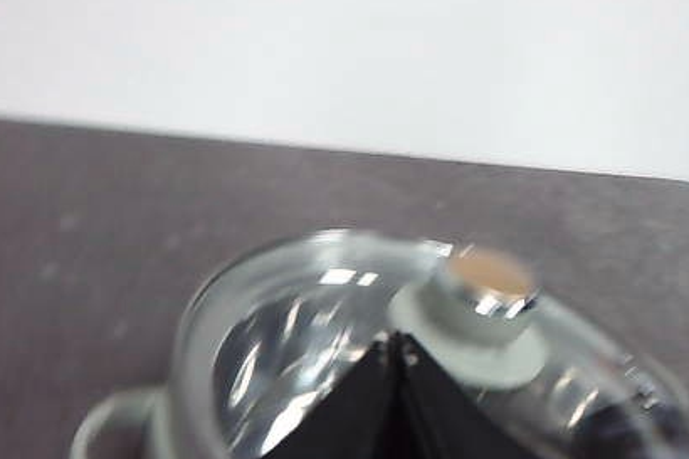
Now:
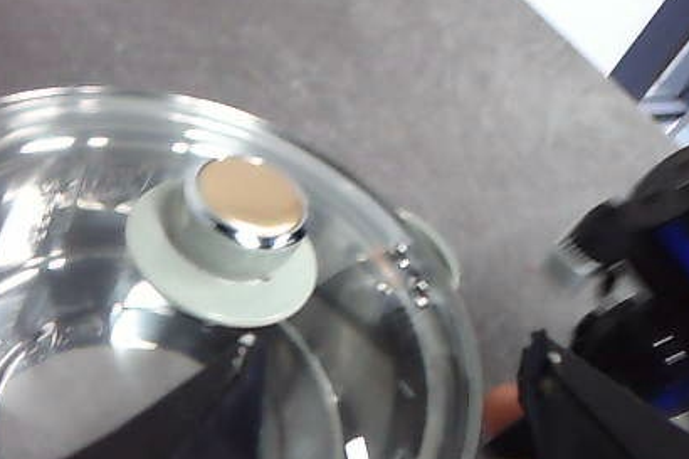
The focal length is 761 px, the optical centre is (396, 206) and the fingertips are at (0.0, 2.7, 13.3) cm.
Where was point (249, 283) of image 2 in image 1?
[490, 350]
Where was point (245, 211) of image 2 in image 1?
[482, 284]
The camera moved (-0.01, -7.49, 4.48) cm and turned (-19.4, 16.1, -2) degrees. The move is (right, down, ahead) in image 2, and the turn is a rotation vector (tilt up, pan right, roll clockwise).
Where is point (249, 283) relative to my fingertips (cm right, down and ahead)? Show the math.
Same point in image 1: (490, 350)
Lens distortion: small
Without the rotation = (490, 350) rotated by (19.4, -16.1, 2) degrees = (272, 88)
Disparity in y = 88 - 283 = -195 px
Pixels from centre = 88 - 206 = -118 px
Depth = (focal length * move down - pixels from centre * move ahead) / disparity = (761 * (-7.49) - (-118) * 4.48) / (-195) = (-5699.89 - (-528.64)) / (-195) = -5171.25 / (-195) = 26.5 cm
Right of the camera = (x - centre x) * depth / focal length = (249 - 396) * 26.5 / 761 = -5.1 cm
Down from the camera = (y - centre y) * depth / focal length = (283 - 206) * 26.5 / 761 = 2.7 cm
From the fingertips = (right, down, depth) - fingertips = (-5.1, 2.7, 26.5) - (0.0, 2.7, 13.3) = (-5.1, 0.0, 13.2) cm
Between the fingers? no
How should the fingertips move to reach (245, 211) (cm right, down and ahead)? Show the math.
Same point in image 1: (482, 284)
Lens distortion: small
Without the rotation = (482, 284) rotated by (19.4, -16.1, 2) degrees = (266, 20)
Disparity in y = 20 - 211 = -191 px
Pixels from centre = 20 - 206 = -186 px
Depth = (focal length * move down - pixels from centre * move ahead) / disparity = (761 * (-7.49) - (-186) * 4.48) / (-191) = (-5699.89 - (-833.28)) / (-191) = -4866.61 / (-191) = 25.5 cm
Right of the camera = (x - centre x) * depth / focal length = (245 - 396) * 25.5 / 761 = -5.1 cm
Down from the camera = (y - centre y) * depth / focal length = (211 - 206) * 25.5 / 761 = 0.2 cm
From the fingertips = (right, down, depth) - fingertips = (-5.1, 0.2, 25.5) - (0.0, 2.7, 13.3) = (-5.1, -2.5, 12.2) cm
Between the fingers? no
